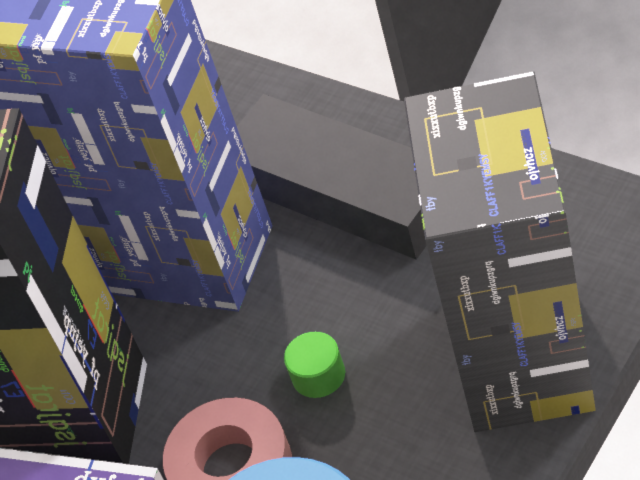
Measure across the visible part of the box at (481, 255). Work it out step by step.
Physical size ≈ 6.4 cm
Endpoints: (432, 264), (569, 240)
Size in the image = √((569 − 432)² + (264 − 240)²) = 139 px
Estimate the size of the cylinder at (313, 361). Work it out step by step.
Physical size ≈ 3.5 cm
Endpoints: (304, 334), (325, 395)
Size in the image = √((325 − 304)² + (395 − 334)²) = 65 px
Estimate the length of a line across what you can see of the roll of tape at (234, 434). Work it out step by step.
Physical size ≈ 6.5 cm
Endpoints: (163, 460), (277, 419)
Size in the image = √((277 − 163)² + (460 − 419)²) = 121 px
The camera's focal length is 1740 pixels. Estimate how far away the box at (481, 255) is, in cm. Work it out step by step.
Depth = focal length × physical size ÷ size in the image = 1740 × 6.4 ÷ 139 = 80.1 cm
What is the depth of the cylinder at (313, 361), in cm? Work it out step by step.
Depth = focal length × physical size ÷ size in the image = 1740 × 3.5 ÷ 65 = 93.7 cm
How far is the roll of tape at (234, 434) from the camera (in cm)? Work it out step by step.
Depth = focal length × physical size ÷ size in the image = 1740 × 6.5 ÷ 121 = 93.5 cm
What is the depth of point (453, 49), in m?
1.943
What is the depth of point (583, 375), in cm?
89.1
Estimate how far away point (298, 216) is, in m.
1.043
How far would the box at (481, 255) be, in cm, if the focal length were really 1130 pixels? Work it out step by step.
Depth = focal length × physical size ÷ size in the image = 1130 × 6.4 ÷ 139 = 52.0 cm
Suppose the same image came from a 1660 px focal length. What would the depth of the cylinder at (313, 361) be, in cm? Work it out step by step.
Depth = focal length × physical size ÷ size in the image = 1660 × 3.5 ÷ 65 = 89.4 cm
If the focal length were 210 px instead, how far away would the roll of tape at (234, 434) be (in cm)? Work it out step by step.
Depth = focal length × physical size ÷ size in the image = 210 × 6.5 ÷ 121 = 11.3 cm
